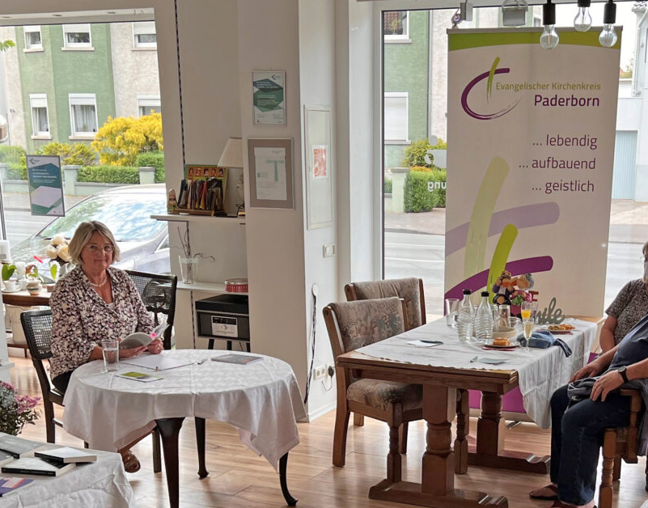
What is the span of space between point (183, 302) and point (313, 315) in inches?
42.5

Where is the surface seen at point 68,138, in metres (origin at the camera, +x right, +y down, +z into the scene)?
(-2.09, -0.94, 6.85)

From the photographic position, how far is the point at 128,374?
378 cm

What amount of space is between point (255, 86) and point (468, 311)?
194 centimetres

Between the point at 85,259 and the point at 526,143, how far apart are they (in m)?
2.70

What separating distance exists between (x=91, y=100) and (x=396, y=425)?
3.91 meters

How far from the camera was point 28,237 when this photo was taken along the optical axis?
7.09m

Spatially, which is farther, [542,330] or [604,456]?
[542,330]

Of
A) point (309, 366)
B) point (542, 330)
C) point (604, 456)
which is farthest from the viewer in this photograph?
point (309, 366)

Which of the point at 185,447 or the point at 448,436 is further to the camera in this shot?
the point at 185,447

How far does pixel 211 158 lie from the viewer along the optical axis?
5.80 metres

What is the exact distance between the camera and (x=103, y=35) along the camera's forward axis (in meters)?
6.41

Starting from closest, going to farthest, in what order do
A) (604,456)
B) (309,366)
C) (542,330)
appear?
(604,456), (542,330), (309,366)

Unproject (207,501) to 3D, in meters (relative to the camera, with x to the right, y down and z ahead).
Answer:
(-0.58, 1.24, 4.16)

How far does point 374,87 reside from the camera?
5681mm

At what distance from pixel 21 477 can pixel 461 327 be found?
7.91ft

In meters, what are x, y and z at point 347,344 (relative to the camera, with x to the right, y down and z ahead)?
(0.13, 0.50, 4.59)

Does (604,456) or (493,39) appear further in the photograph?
(493,39)

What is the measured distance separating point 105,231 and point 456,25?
2.55 meters

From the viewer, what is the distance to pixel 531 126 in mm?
5089

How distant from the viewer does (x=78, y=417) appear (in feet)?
12.1

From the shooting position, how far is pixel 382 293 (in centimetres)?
499

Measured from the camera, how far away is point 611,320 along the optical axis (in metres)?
4.61
